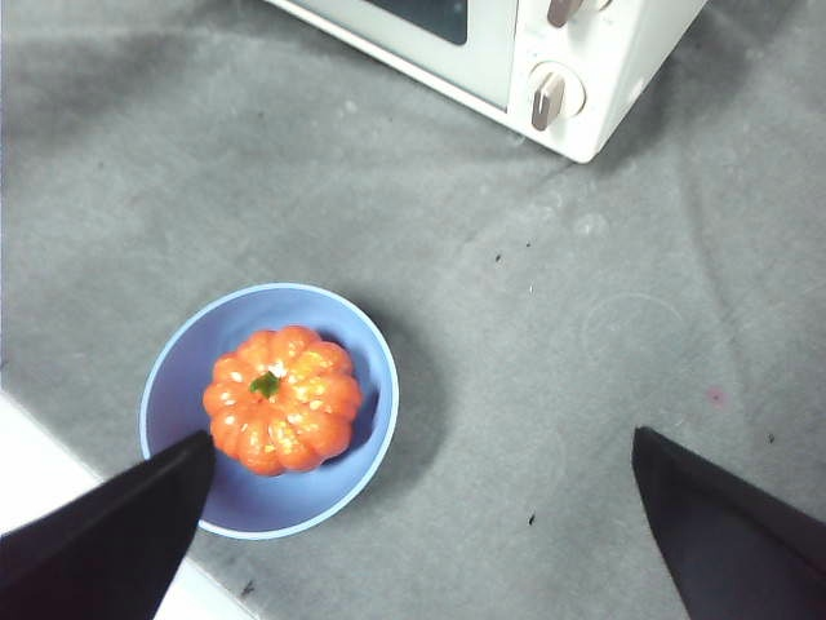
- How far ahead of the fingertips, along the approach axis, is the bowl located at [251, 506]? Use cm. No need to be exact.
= 14
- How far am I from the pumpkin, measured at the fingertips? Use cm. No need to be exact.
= 19
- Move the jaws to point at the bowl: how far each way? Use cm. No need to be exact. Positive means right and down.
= -9, 14
